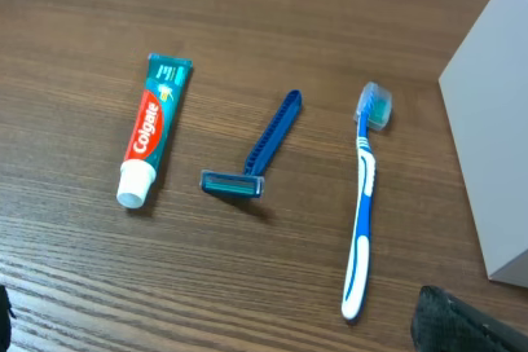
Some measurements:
<question>Forward gap along the approach axis between gripper tips and the blue razor at pixel (227, 184)?</question>
<answer>15.5 cm forward.</answer>
<question>Would a move to the left bring the gripper in line with the toothpaste tube at pixel (168, 70)?</question>
<answer>yep</answer>
<question>Is the blue toothbrush at pixel (373, 113) inside 50 cm of the manipulator's finger tips?</question>
<answer>yep</answer>
<question>The toothpaste tube at pixel (168, 70): still ahead of the fingertips after they advance 40 cm in the direction they face?</question>
<answer>nope</answer>
<question>How far do I shift left or right to line up with the blue razor at pixel (227, 184)?</question>
<answer>Roughly 0.8 cm to the right for the blue razor at pixel (227, 184).</answer>
